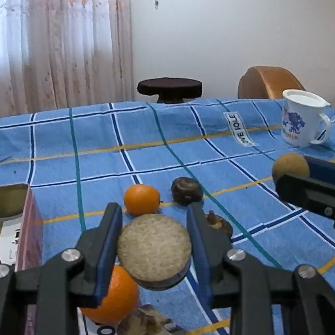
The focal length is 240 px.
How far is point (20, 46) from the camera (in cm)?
110.7
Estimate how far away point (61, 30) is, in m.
1.382
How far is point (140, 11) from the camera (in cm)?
232.2
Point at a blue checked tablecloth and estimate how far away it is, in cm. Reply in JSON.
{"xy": [90, 151], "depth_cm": 39.5}
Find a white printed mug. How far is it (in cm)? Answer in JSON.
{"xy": [301, 122], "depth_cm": 39.7}
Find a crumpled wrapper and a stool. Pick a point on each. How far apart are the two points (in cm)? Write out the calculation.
Crumpled wrapper: pixel (148, 331), depth ≈ 11.0 cm
Stool: pixel (169, 88), depth ≈ 206.0 cm
Offset across the image ≈ 65.9 cm
Depth offset = 206.0 - 11.0 = 195.0 cm
Straight-line distance = √(offset across the image² + depth offset²) = √(65.9² + 195.0²) = 205.8 cm
